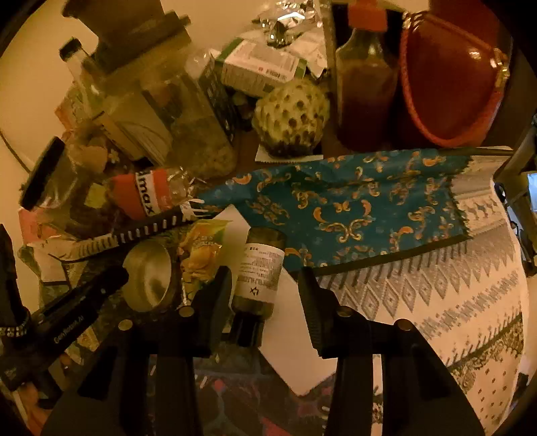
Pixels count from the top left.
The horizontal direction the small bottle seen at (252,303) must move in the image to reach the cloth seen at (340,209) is right.
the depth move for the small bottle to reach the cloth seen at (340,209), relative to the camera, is farther
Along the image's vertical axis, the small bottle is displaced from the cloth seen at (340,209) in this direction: down.
